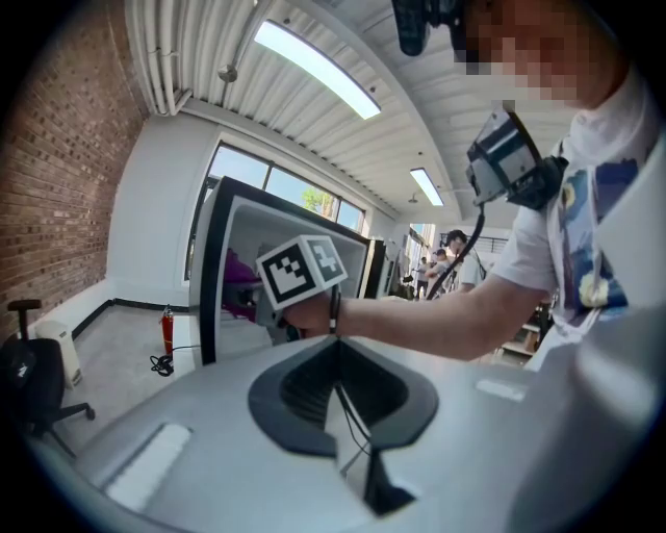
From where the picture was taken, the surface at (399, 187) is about 281 centimeters away.
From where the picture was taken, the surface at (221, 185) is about 16 centimeters away.
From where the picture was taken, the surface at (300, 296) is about 16 centimeters away.
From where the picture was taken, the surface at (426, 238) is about 404 centimeters away.
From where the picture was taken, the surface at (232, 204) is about 18 centimeters away.
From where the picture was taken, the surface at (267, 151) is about 193 centimeters away.
